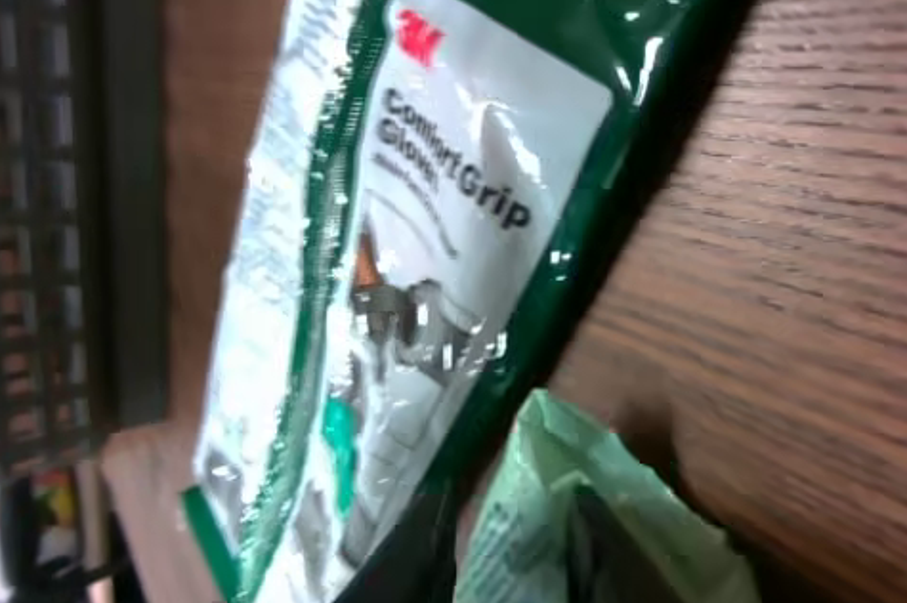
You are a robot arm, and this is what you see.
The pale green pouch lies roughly 1.3 cm from the fingertips.
